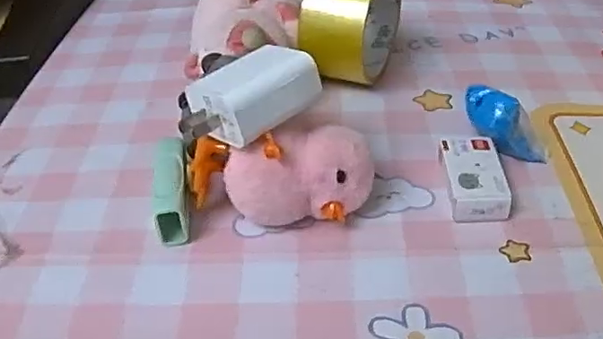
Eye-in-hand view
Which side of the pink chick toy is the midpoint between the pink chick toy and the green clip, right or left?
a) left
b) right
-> a) left
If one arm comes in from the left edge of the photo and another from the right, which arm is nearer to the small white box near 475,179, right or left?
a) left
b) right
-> b) right
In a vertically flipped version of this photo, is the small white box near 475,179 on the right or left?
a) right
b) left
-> a) right
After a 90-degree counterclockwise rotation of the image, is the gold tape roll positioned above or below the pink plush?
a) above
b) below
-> a) above
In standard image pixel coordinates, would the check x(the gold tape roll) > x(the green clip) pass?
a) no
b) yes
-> b) yes
